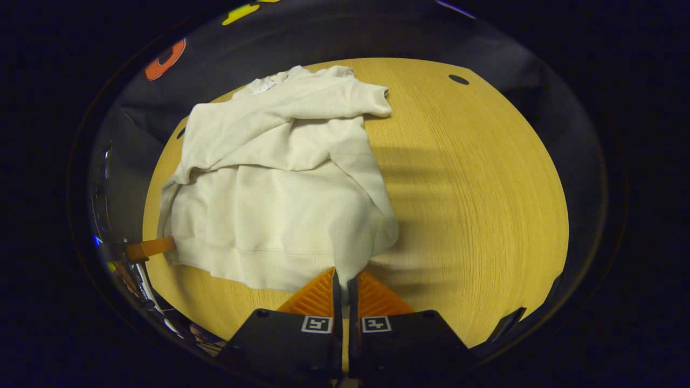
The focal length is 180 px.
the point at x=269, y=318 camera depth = 60 mm
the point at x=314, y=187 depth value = 188 mm
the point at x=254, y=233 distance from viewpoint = 176 mm
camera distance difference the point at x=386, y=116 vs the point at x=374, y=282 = 118 mm
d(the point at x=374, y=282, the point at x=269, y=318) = 84 mm
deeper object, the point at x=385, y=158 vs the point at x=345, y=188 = The point at x=385, y=158
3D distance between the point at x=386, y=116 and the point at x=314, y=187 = 168 mm
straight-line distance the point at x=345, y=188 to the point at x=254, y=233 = 118 mm
